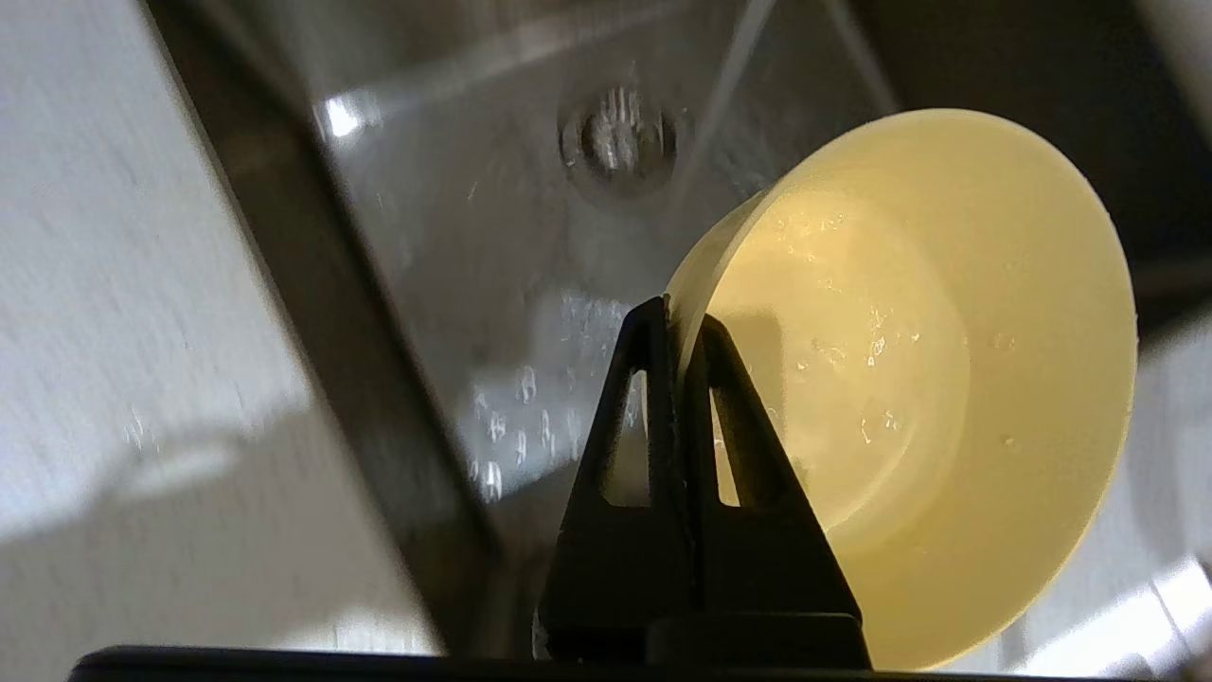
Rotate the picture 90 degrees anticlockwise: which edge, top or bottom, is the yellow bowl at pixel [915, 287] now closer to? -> Top.
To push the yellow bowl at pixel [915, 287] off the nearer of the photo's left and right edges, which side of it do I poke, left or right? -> Left.
